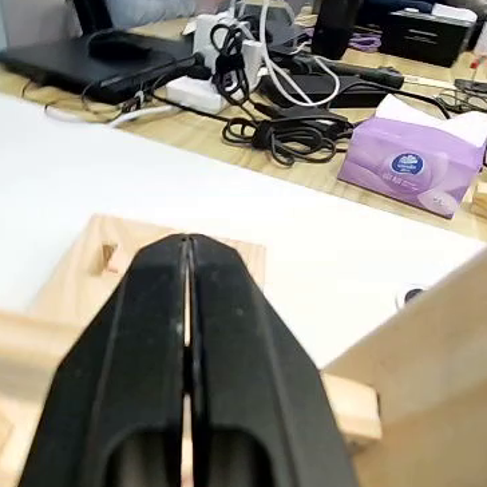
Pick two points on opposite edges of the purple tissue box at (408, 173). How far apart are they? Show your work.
True span ≈ 7.8 cm
Edges: (399, 200), (425, 126)
Apparent span = sqrt((425 - 399)^2 + (200 - 126)^2) = 78 px
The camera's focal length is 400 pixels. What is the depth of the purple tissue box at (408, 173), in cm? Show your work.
Depth = focal length * true span / apparent span = 400 * 7.8 / 78 = 40.0 cm
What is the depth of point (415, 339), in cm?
8.6
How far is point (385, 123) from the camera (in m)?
0.427
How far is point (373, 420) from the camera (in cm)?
8.7
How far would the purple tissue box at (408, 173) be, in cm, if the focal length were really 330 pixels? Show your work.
Depth = focal length * true span / apparent span = 330 * 7.8 / 78 = 33.0 cm
